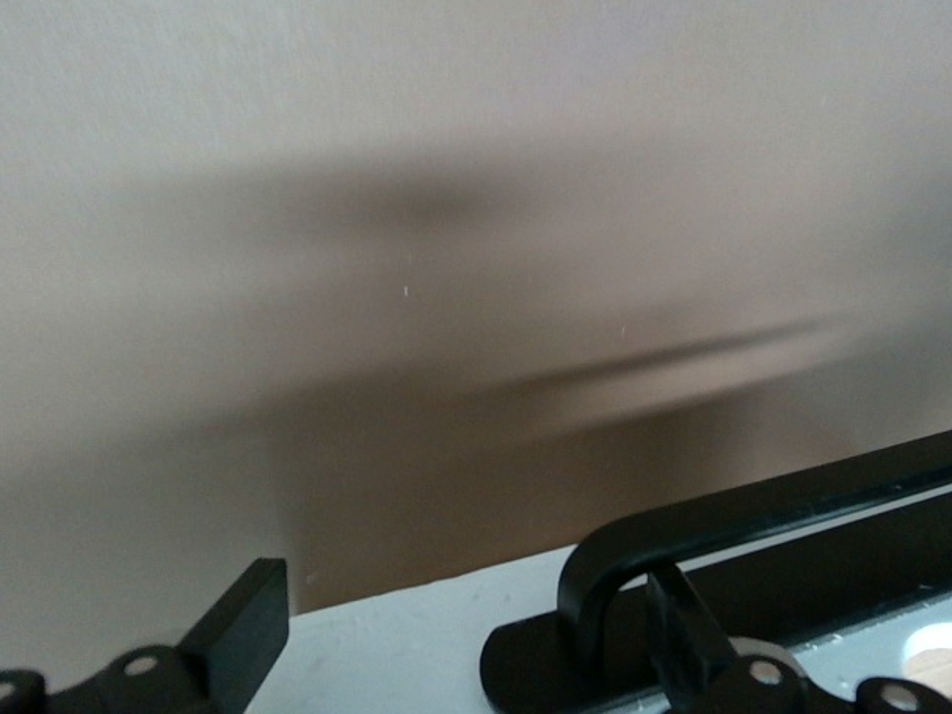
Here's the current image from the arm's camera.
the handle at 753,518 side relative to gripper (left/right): right
